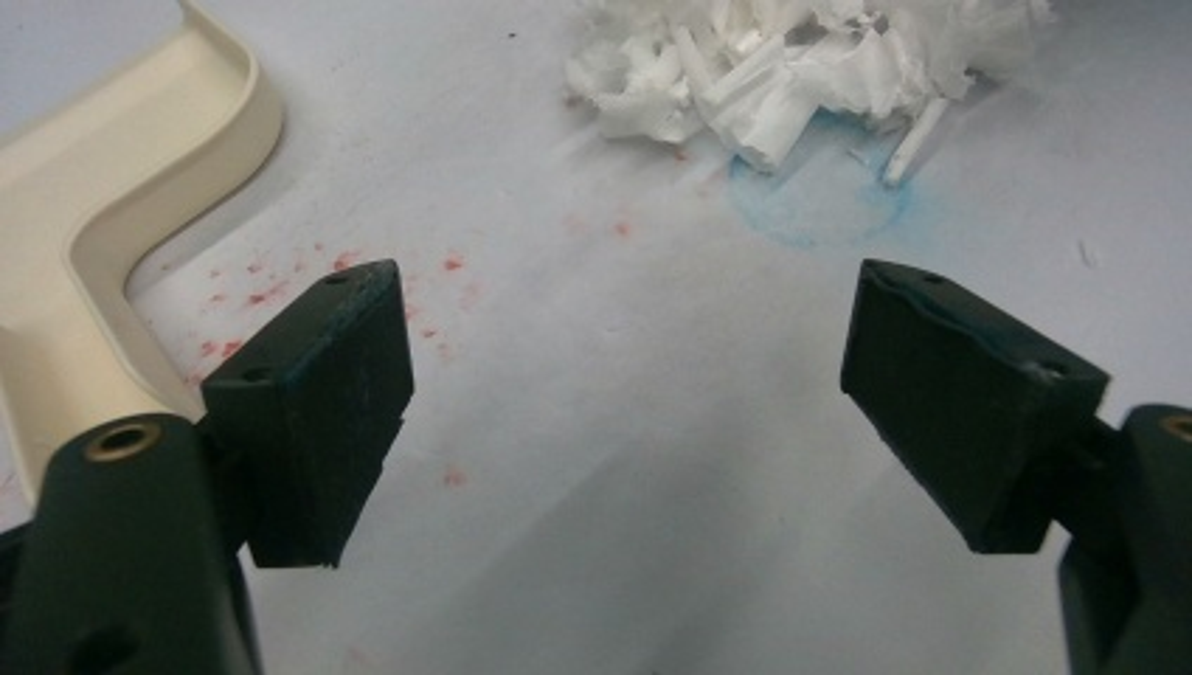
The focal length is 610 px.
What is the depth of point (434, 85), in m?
0.200
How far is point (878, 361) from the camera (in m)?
0.094
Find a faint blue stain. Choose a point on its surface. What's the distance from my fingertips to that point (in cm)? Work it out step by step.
Where the fingertips would meet: pixel (623, 311), depth: about 10.8 cm
Faint blue stain: pixel (822, 203), depth: about 15.4 cm
Forward = object depth - fingertip depth = 15.4 - 10.8 = 4.6 cm
Right of the fingertips: about 5.3 cm
Down from the fingertips: about -2.9 cm
Distance = sqrt(forward^2 + right^2 + down^2) = sqrt(4.6^2 + 5.3^2 + (-2.9)^2) = 7.6 cm
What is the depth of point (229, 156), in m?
0.178
